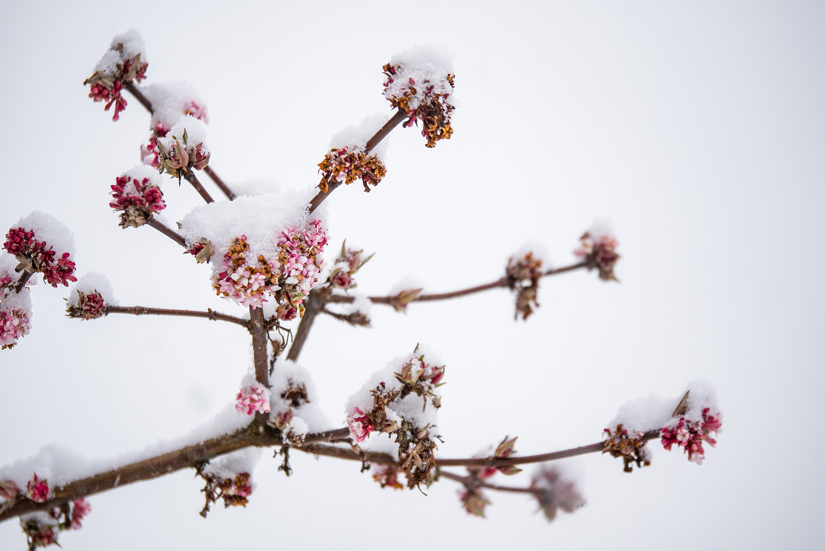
Estimate the distance from the camera to the thin branch at [455, 294]. Give it in centimeters. Just the number.
28.9

How far away does the snow cap on flower cluster at [259, 242] sit from the point where this was shot? Give it in centimeters. Just the number.
22.1

Report the depth value at the point at [292, 276]. Give it in centimeters. Just the number.
21.9

From the camera, how far is the point at [244, 268]? Give it in centimeters. Just the number.
21.3

Of the two, the point at [219, 233] and the point at [259, 427], which is closest to the camera?
point at [219, 233]

